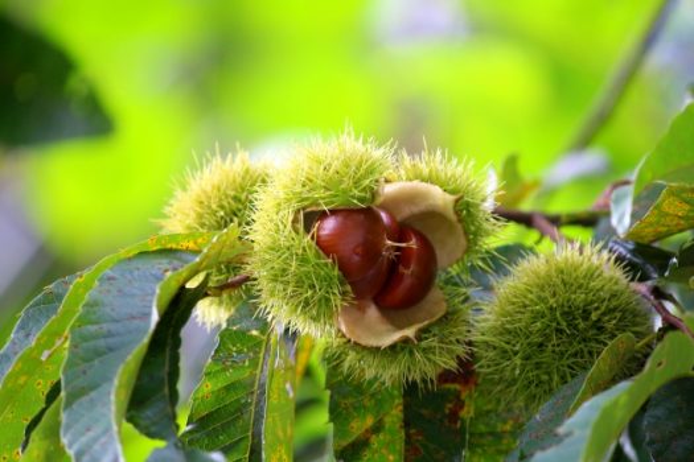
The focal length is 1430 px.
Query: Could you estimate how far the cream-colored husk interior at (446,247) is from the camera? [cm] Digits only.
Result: 48.2
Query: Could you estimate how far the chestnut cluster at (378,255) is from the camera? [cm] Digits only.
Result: 46.1
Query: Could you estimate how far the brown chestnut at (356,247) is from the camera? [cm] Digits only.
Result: 45.6
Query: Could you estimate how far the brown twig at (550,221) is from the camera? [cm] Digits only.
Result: 54.9
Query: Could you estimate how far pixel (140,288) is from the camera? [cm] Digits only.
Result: 41.1
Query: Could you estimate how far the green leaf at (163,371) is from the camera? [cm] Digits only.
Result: 41.0
